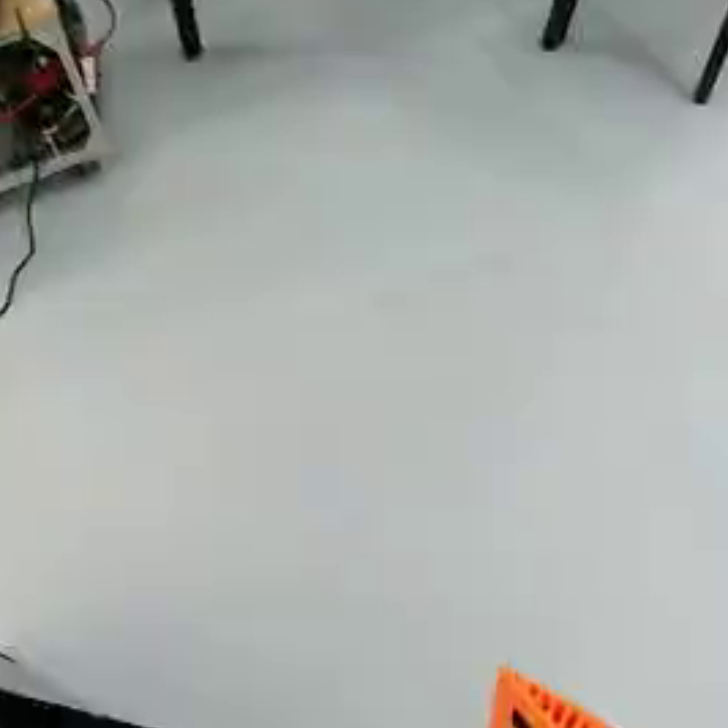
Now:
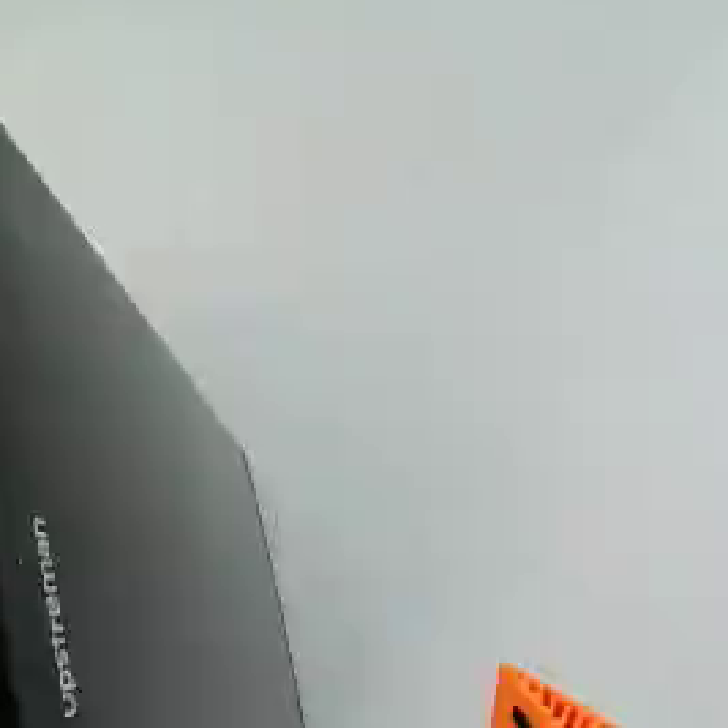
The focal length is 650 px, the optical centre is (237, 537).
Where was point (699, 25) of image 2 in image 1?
[525, 337]
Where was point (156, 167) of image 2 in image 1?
[95, 502]
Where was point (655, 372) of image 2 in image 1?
[571, 628]
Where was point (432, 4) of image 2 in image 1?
[307, 349]
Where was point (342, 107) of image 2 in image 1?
[247, 436]
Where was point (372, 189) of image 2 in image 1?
[283, 498]
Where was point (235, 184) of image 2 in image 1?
[164, 507]
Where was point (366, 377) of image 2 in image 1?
[306, 667]
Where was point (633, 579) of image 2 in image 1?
out of view
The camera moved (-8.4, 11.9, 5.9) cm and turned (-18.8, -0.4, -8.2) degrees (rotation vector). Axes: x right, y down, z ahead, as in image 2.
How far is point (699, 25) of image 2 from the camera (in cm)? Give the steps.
In image 1: (525, 337)
Lens distortion: too large to triangulate
Estimated depth ≈ 92.6 cm
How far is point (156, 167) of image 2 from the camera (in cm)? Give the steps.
In image 1: (95, 502)
Lens distortion: small
With the camera's turn undone = (95, 502) rotated by (18.8, 0.4, 8.2) degrees = (112, 255)
Parallax in y = 255 − 167 = 88 px
Pixels from centre = 255 − 537 = -282 px
Depth = (focal length × move down − pixels from centre × move ahead) / parallax = (650 × 11.9 − (-282) × 5.9) / 88 = (7735 − (-1663.8)) / 88 = 9398.8 / 88 = 106.8 cm
